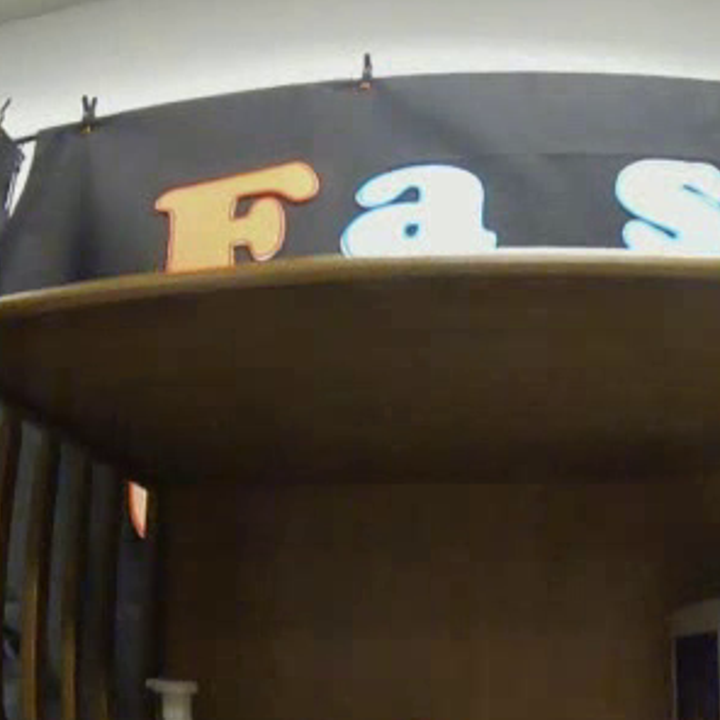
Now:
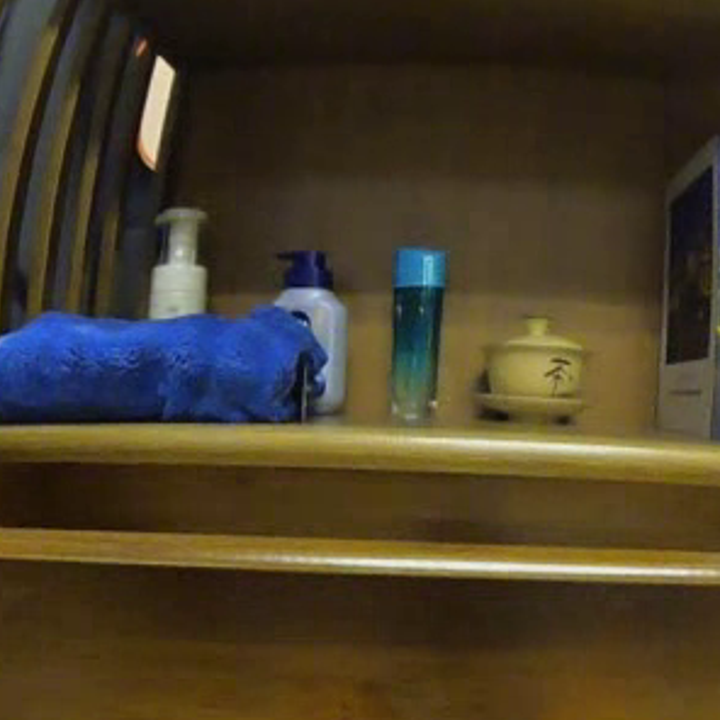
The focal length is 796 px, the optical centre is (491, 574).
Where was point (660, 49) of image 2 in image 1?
[652, 452]
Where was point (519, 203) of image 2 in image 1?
[518, 641]
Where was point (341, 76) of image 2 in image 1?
[321, 495]
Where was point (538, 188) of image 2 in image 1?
[537, 622]
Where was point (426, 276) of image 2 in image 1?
out of view
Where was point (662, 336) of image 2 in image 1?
out of view
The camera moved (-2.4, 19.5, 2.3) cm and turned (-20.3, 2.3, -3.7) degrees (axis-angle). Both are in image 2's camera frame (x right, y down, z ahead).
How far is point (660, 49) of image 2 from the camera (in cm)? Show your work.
Match in image 1: (652, 452)
Lens distortion: too large to triangulate
Depth by eye: about 51.3 cm
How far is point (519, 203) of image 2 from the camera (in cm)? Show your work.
Match in image 1: (518, 641)
Lens distortion: too large to triangulate
Depth by eye: about 60.9 cm
